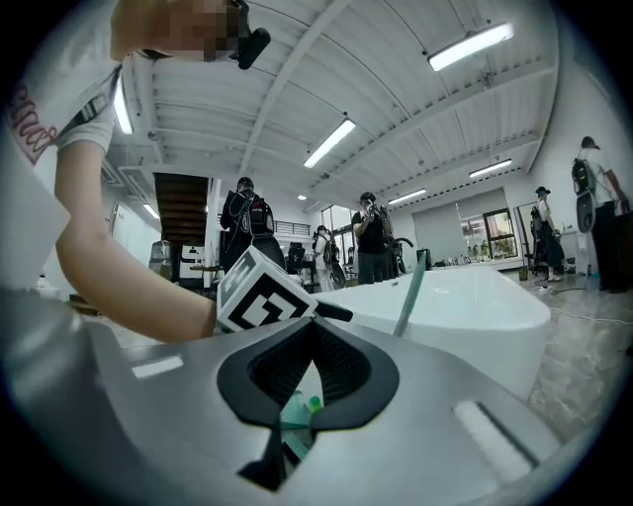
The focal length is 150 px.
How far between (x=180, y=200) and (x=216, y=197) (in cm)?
98.0

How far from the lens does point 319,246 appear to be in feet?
9.05

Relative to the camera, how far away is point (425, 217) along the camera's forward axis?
14.535 feet

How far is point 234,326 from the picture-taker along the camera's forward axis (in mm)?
107

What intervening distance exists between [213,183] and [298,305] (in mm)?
3839

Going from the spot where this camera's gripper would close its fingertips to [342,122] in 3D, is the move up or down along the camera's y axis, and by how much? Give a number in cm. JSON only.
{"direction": "up", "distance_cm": 174.2}

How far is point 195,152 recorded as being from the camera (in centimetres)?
198.8

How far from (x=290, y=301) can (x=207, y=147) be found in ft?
10.66

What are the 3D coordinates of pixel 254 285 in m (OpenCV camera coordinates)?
(-0.050, 0.028, 0.113)

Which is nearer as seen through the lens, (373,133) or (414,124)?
(414,124)

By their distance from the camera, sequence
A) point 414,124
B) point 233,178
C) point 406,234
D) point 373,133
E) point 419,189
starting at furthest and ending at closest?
point 406,234 → point 419,189 → point 233,178 → point 373,133 → point 414,124

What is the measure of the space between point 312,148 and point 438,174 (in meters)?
3.03

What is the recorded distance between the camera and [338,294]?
667 millimetres

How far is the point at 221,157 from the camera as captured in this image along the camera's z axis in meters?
2.32

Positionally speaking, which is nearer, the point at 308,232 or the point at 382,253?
the point at 382,253

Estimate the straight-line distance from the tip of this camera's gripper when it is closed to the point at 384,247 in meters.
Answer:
1.75

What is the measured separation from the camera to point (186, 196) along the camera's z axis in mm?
2700

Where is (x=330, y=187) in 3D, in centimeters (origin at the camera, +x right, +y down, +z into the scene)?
(37.9, -168.1, 381.7)

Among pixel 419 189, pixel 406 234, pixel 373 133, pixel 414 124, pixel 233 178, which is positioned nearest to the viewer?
pixel 414 124

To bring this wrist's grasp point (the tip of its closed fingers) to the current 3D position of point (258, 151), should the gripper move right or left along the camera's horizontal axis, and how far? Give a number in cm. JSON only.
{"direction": "left", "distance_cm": 107.6}

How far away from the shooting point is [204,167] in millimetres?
2264

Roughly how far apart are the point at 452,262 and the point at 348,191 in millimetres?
4049

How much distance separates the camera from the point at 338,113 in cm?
169.3

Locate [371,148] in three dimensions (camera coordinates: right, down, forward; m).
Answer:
(0.978, -1.813, 2.286)

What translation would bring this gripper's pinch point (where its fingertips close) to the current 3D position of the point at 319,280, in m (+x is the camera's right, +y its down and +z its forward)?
(0.067, 0.511, 2.623)

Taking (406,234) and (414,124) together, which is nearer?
(414,124)

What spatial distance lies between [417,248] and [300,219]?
4.27 meters
